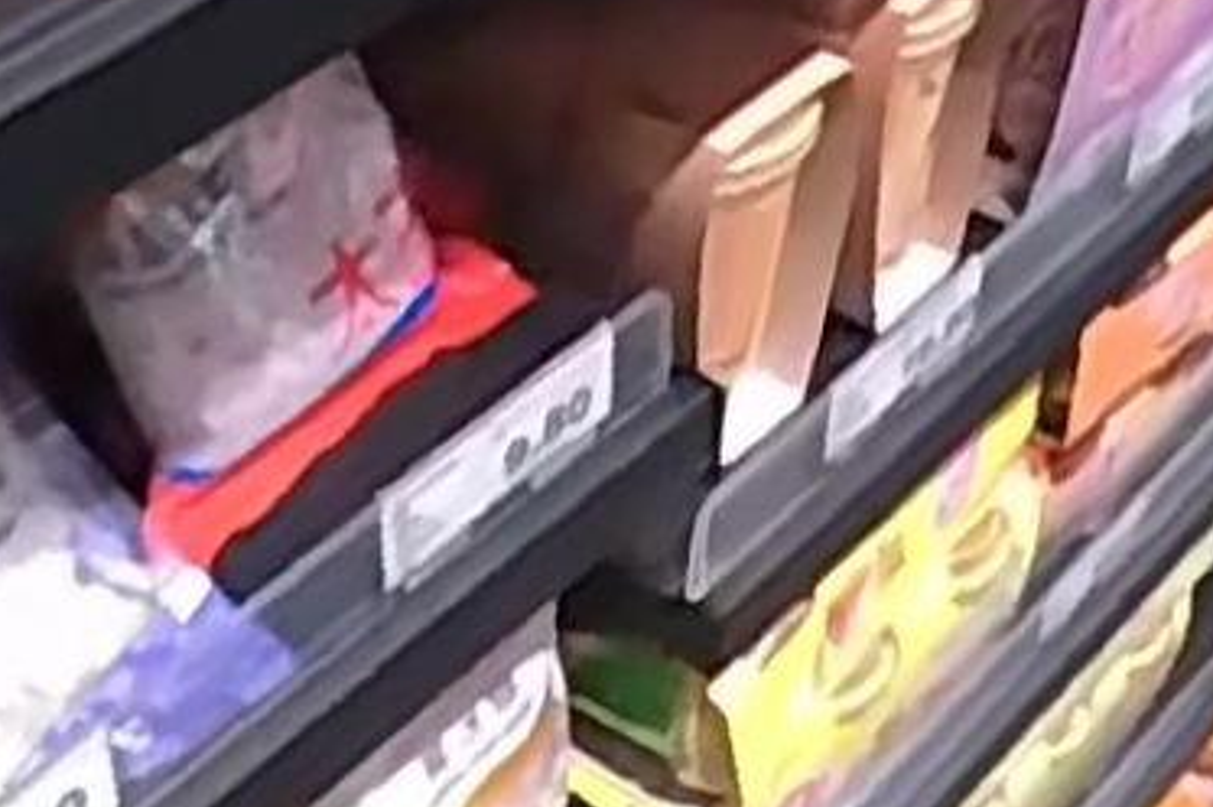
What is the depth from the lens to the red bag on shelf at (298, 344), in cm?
65.1
